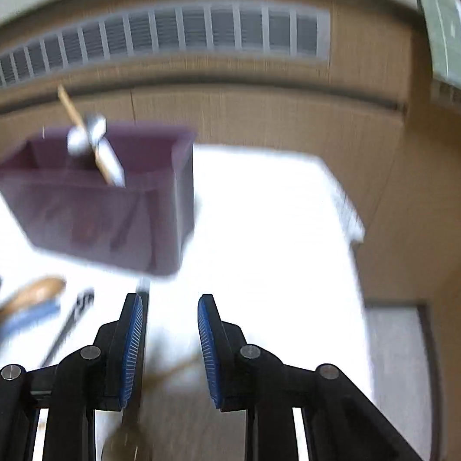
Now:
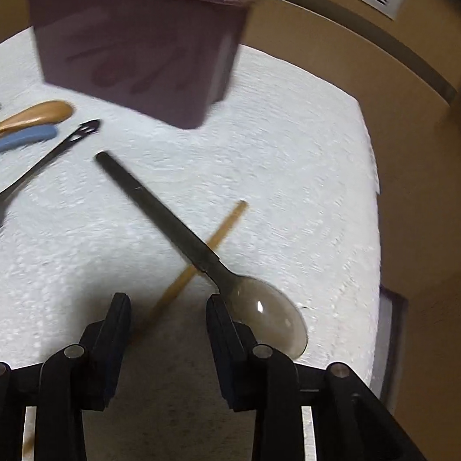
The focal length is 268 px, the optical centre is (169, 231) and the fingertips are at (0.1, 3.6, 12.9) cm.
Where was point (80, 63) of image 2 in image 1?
[58, 223]
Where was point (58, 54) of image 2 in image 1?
[36, 219]
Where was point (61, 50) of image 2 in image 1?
[37, 215]
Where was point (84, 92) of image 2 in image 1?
[71, 254]
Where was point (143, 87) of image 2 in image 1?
[120, 241]
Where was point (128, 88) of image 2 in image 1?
[108, 244]
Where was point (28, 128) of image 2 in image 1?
[33, 307]
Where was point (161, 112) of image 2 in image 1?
[141, 264]
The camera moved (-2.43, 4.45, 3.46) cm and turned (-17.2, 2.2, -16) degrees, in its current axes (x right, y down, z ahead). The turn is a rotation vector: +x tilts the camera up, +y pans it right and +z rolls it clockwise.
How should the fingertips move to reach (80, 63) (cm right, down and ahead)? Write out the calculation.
Match in image 1: (58, 223)
Lens distortion: too large to triangulate
Depth by eye ~ 18.4 cm
Right of the camera ~ -7.4 cm
Down from the camera ~ -14.2 cm
From the fingertips = (right, down, depth) - fingertips = (-7.4, -14.2, 18.4) - (0.1, 3.6, 12.9) = (-7.5, -17.8, 5.5) cm
Between the fingers? no
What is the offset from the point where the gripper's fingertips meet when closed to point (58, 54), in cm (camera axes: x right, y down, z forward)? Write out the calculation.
Match in image 1: (36, 219)
Lens distortion: too large to triangulate
Depth by eye ~ 18.4 cm
Right of the camera ~ -9.8 cm
Down from the camera ~ -15.7 cm
From the fingertips = (right, down, depth) - fingertips = (-9.8, -15.7, 18.4) - (0.1, 3.6, 12.9) = (-9.9, -19.3, 5.5) cm
Between the fingers? no
